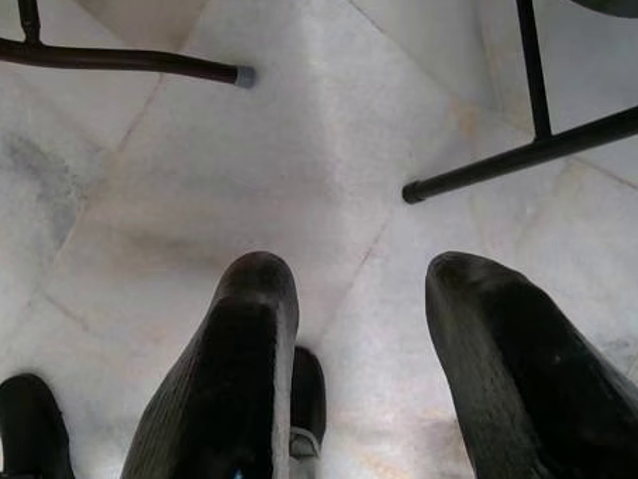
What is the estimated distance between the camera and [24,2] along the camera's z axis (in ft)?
1.821

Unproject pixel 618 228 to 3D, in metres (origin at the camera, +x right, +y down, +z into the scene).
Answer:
(0.351, -0.012, 0.676)

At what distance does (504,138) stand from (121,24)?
489 mm

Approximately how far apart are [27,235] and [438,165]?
501 millimetres

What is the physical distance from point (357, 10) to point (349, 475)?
551mm

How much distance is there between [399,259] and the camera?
26.36 inches

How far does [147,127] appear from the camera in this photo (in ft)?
2.256

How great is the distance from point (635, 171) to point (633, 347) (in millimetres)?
206

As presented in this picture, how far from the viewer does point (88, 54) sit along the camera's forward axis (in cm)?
56.7

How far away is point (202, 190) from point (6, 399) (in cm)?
33.0

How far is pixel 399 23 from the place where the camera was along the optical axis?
2.283 feet

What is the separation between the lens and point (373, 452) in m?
0.652

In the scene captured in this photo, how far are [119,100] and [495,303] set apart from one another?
0.694m

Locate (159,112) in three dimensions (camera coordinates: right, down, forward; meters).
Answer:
(-0.194, -0.155, 0.689)

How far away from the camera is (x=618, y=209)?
26.68 inches

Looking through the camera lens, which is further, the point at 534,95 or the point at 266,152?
the point at 266,152

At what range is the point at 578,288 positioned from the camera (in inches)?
26.41

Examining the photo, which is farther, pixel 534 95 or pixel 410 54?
pixel 410 54

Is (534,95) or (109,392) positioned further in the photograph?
(109,392)

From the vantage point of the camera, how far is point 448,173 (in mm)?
622

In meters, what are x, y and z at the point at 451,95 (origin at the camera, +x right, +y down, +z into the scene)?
(0.158, -0.172, 0.686)
